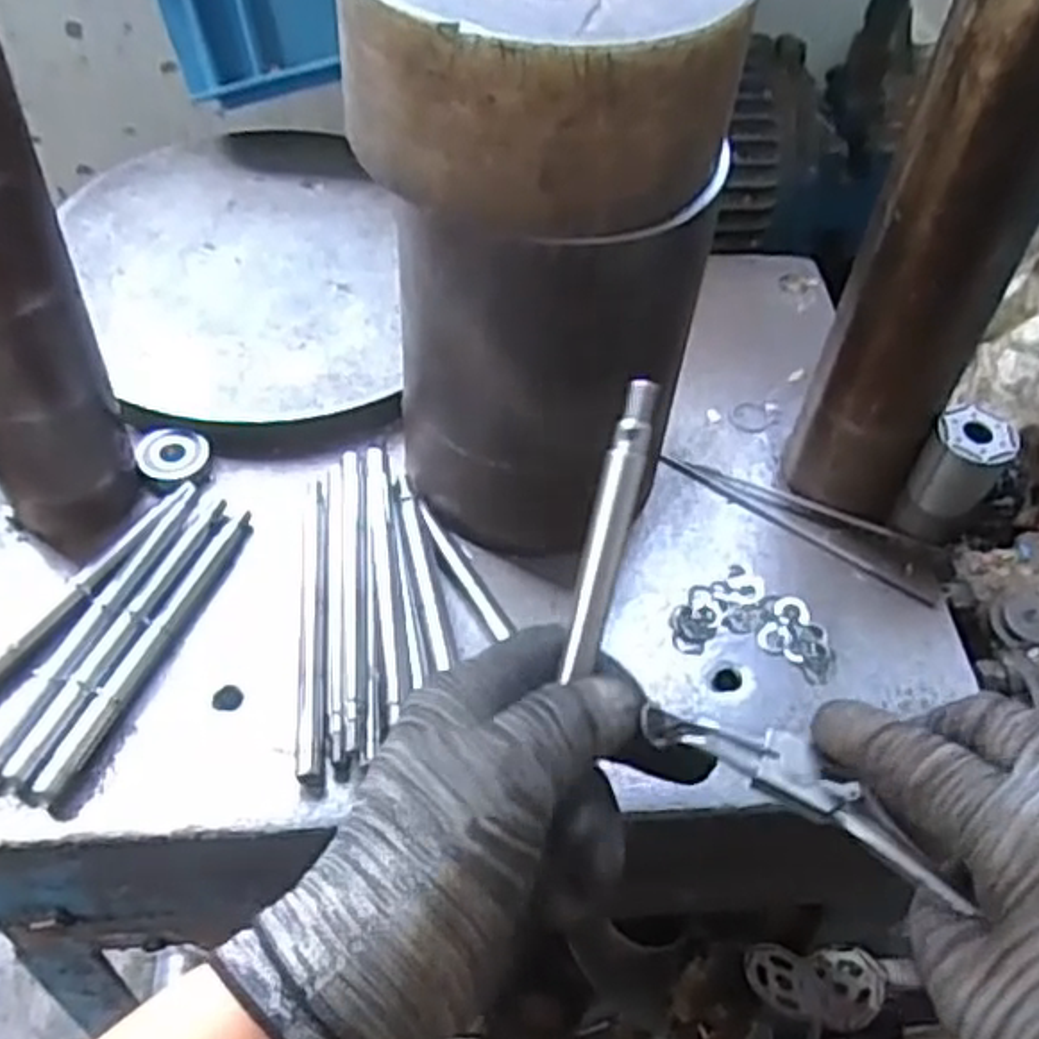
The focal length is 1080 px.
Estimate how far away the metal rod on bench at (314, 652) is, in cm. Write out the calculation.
Opposite edges: (312, 482), (310, 793)
Real size ≈ 14.3 cm
Size in pixels = √((312 − 310)² + (793 − 482)²) = 311 px
Distance = focal length × real size ÷ size in pixels = 1080 × 14.3 ÷ 311 = 49.7 cm
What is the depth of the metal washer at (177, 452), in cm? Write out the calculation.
Opposite edges: (133, 456), (212, 456)
Real size ≈ 4.0 cm
Size in pixels = 212 − 133 = 79 px
Distance = focal length × real size ÷ size in pixels = 1080 × 4.0 ÷ 79 = 54.7 cm
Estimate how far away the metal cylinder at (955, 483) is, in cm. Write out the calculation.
Opposite edges: (990, 412), (925, 542)
Real size ≈ 7.2 cm
Size in pixels = √((990 − 925)² + (542 − 412)²) = 145 px
Distance = focal length × real size ÷ size in pixels = 1080 × 7.2 ÷ 145 = 53.6 cm
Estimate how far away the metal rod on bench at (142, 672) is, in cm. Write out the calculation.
Opposite edges: (249, 514), (38, 805)
Real size ≈ 16.2 cm
Size in pixels = √((249 − 38)² + (805 − 514)²) = 359 px
Distance = focal length × real size ÷ size in pixels = 1080 × 16.2 ÷ 359 = 48.7 cm
